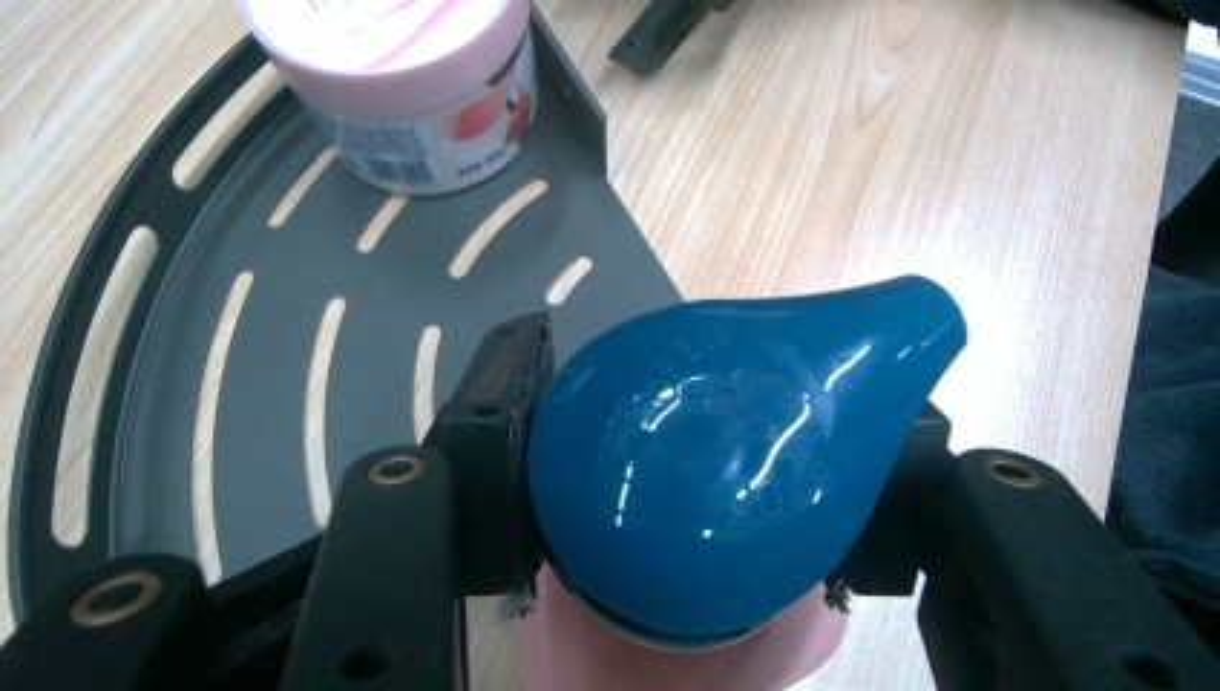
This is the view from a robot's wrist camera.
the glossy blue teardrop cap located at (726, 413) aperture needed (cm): 4.7
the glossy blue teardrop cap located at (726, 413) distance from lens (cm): 7.5
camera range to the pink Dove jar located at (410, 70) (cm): 19.5
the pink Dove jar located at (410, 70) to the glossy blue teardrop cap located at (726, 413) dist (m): 0.171
